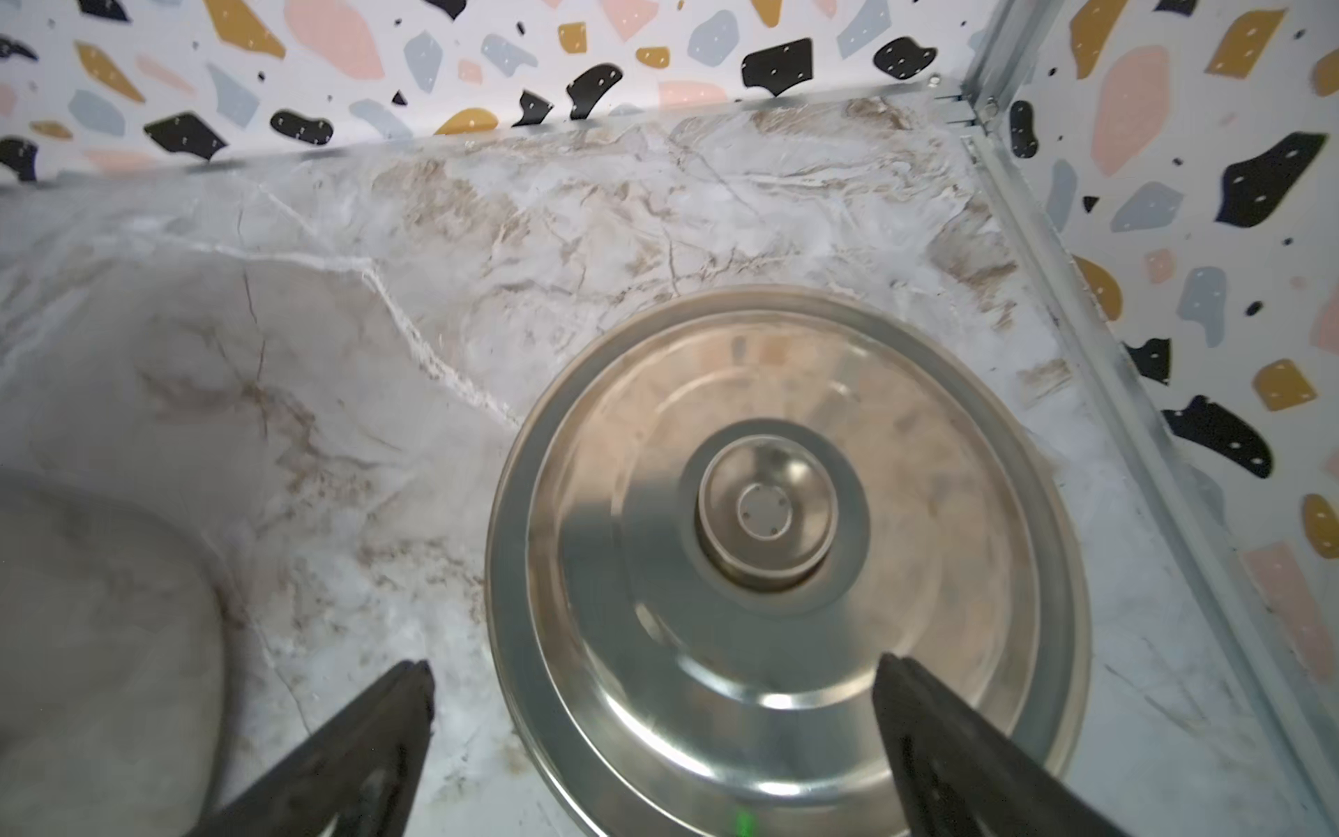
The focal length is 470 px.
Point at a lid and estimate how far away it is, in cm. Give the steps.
Position in the image: (778, 503)
Opposite edges: (487, 562), (1078, 562)
Span in the image = 1078 - 487 = 591 px
Real span ≈ 26.4 cm
Depth = focal length · real span / span in the image = 470 · 26.4 / 591 = 21.0 cm
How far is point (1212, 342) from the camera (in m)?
0.244
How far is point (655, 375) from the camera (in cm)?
25.9
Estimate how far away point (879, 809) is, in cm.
17.1
